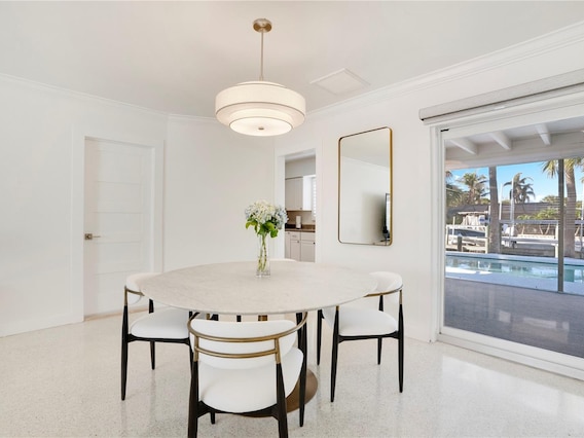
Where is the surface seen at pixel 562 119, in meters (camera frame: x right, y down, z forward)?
(1.98, -0.72, 2.30)

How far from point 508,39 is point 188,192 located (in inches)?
141

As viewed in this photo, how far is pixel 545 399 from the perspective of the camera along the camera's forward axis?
1959 mm

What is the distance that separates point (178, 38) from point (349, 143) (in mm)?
1973

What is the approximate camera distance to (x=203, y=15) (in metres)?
2.03

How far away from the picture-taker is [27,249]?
3094 millimetres

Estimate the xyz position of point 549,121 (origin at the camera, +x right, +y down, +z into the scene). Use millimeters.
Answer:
(1929, -727, 2354)

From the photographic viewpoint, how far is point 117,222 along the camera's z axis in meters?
3.74

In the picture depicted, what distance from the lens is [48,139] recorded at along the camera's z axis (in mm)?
3220

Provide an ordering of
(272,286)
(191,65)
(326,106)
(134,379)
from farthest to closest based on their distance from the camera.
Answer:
(326,106), (191,65), (134,379), (272,286)

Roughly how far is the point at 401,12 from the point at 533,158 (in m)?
1.56

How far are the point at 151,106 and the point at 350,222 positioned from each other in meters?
2.68

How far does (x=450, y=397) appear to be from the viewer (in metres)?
1.99

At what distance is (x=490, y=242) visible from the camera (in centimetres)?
272

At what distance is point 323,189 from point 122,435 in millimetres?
2902

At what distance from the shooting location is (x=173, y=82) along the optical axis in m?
3.07

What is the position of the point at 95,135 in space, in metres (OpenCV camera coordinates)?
(-2.15, -0.92, 3.49)

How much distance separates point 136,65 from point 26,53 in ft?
2.68

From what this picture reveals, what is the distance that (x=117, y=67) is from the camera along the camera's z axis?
277cm

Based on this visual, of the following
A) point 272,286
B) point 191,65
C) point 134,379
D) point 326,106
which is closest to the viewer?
point 272,286

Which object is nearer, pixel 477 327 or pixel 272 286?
pixel 272 286

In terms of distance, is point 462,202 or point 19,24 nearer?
point 19,24

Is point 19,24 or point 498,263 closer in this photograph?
point 19,24
